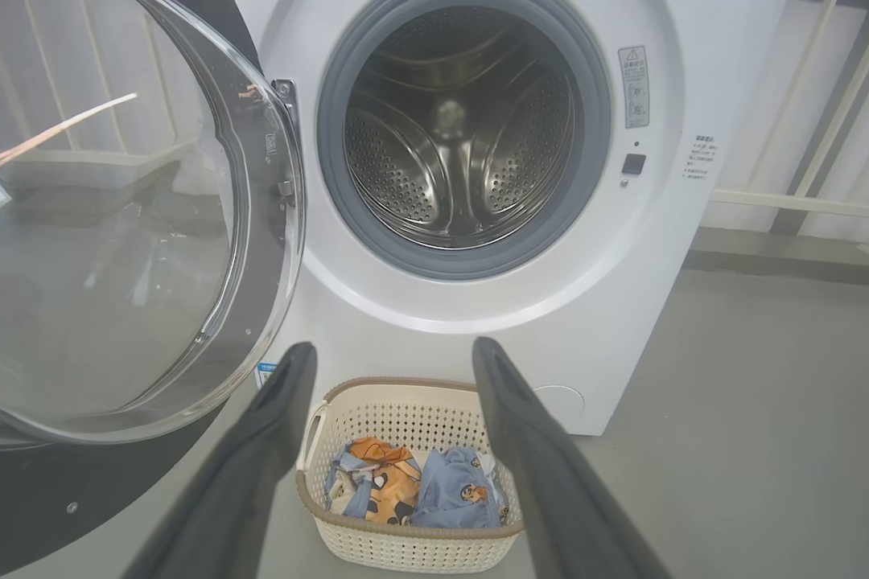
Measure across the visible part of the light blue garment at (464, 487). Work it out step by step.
Actual span ~ 10.0 cm
Edge pixels: (421, 487), (495, 487)
Span in pixels = 495 - 421 = 74 px
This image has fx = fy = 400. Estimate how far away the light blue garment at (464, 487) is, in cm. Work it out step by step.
Depth = focal length * actual span / span in pixels = 400 * 10.0 / 74 = 54.1 cm
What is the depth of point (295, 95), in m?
0.427
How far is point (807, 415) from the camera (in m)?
0.734
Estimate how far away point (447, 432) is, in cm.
61.9
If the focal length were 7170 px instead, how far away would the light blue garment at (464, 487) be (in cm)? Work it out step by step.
Depth = focal length * actual span / span in pixels = 7170 * 10.0 / 74 = 968.9 cm
